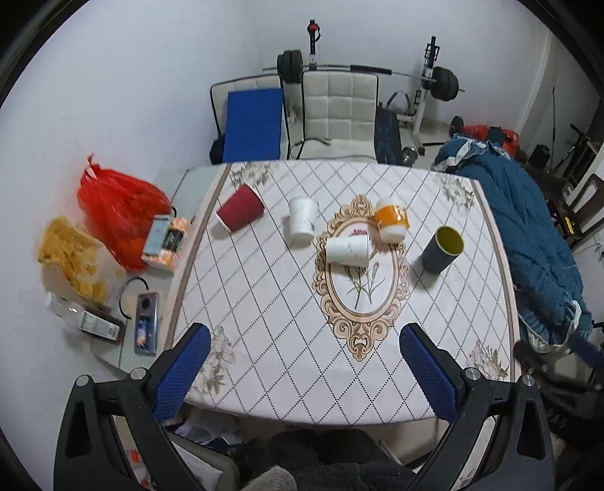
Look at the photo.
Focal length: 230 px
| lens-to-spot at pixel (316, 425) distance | 36 centimeters |
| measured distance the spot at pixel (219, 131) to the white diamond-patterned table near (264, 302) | 118 centimeters |
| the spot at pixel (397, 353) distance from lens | 42 centimeters |
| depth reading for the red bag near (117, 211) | 45 centimeters |
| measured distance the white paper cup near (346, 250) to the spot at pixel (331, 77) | 103 centimeters |
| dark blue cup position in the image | (441, 249) |
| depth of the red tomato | not in view |
